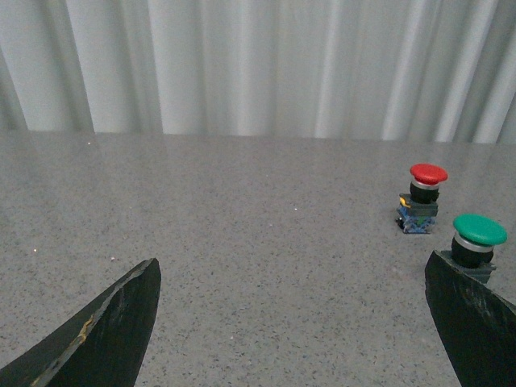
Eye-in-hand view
the green button depth along approach from the fingertips (inches)	5.2
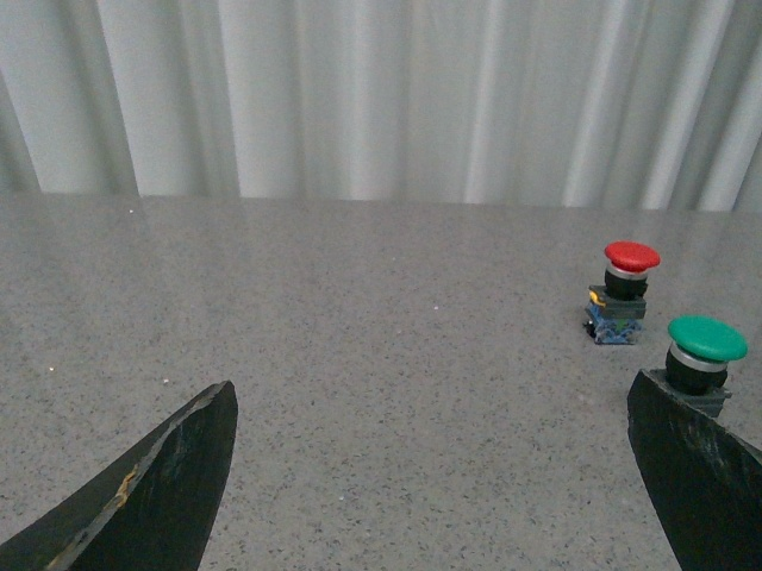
the green button depth along approach from the fingertips (inches)	5.4
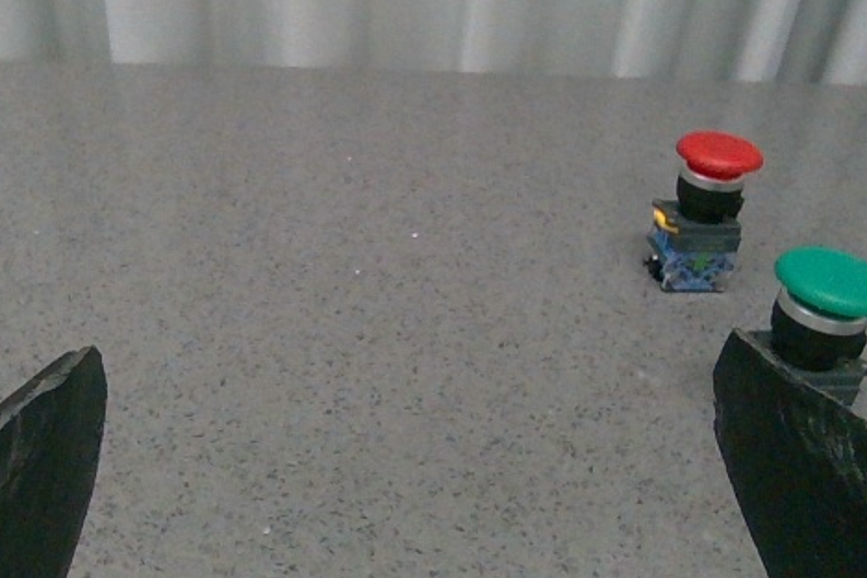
the green button depth along approach from the fingertips (inches)	5.3
